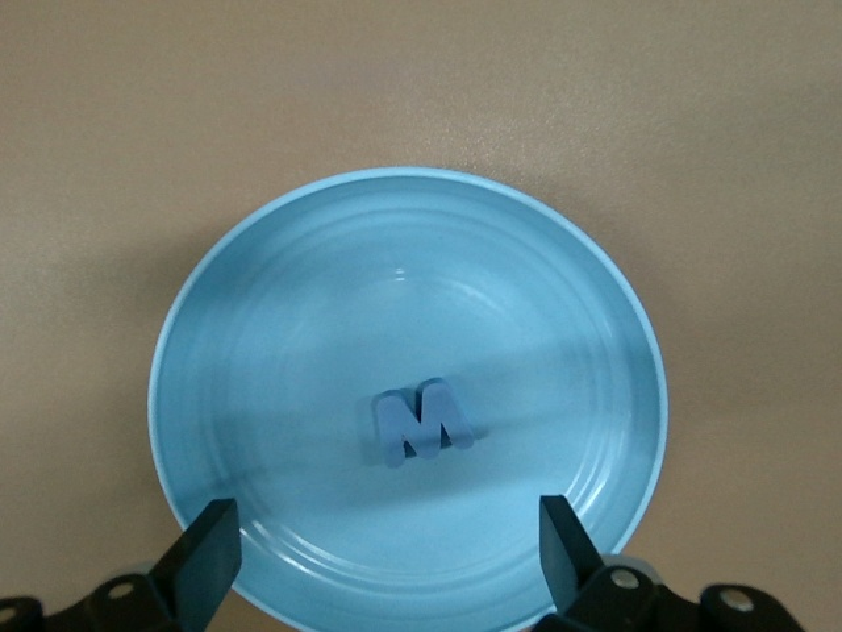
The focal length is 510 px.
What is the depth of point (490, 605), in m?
0.214
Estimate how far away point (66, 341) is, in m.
0.212
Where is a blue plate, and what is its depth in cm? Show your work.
Location: (394, 289)
Endpoints: (149, 400), (667, 400)
Apparent size = 667 - 149 = 518 px
Actual size ≈ 19.3 cm
Distance from the camera = focal length × actual size / apparent size = 510 × 19.3 / 518 = 19.0 cm
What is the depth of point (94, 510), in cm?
22.7
